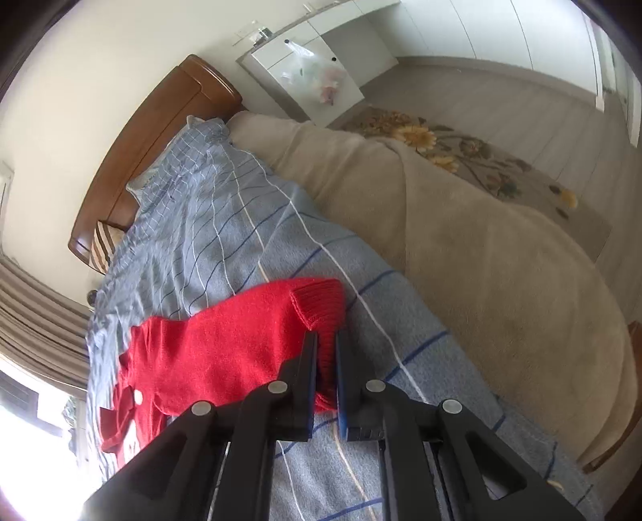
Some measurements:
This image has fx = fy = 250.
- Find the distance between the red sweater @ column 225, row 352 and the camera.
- 19.2 centimetres.
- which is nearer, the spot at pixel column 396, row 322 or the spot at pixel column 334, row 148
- The spot at pixel column 396, row 322.
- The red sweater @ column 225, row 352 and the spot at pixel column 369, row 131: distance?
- 137.1 centimetres.
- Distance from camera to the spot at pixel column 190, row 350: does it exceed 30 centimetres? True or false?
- False.
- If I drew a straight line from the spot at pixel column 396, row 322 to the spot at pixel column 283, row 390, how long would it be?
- 7.8 centimetres.
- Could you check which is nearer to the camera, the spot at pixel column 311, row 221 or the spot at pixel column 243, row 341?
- The spot at pixel column 243, row 341.
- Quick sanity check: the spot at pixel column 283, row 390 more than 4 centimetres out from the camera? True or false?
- True.
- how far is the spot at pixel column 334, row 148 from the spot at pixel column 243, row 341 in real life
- 29.6 centimetres.
